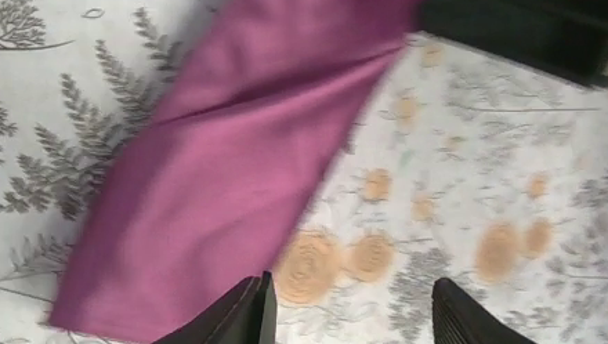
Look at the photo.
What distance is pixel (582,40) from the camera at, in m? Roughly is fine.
Roughly 0.23 meters.
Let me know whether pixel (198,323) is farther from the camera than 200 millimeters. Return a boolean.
False
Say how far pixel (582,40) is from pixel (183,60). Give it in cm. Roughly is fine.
Looks like 16 centimeters.
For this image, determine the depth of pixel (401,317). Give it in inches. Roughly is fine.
About 13 inches from the camera.
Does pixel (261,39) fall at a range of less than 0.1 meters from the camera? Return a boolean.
False
